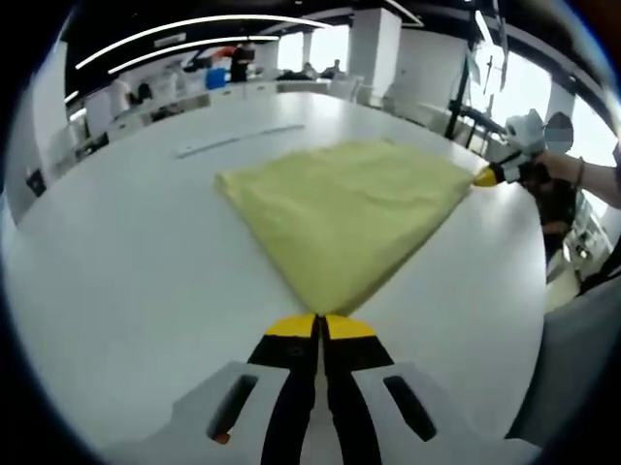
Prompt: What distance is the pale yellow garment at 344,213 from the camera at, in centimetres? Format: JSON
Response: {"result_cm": 19.6}

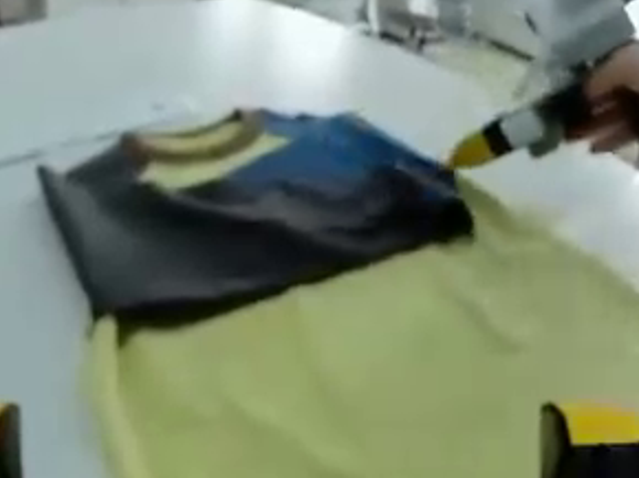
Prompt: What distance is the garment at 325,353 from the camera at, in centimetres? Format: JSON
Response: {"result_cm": 23.9}

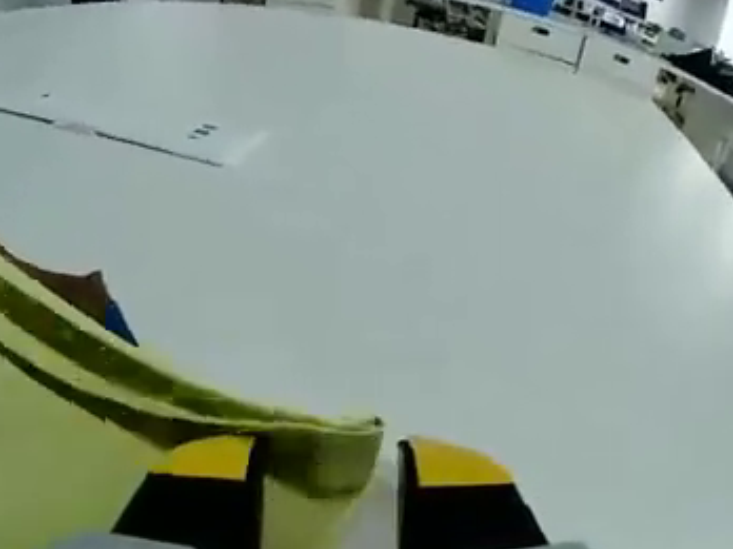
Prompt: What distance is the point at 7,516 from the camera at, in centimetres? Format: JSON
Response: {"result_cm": 8.4}

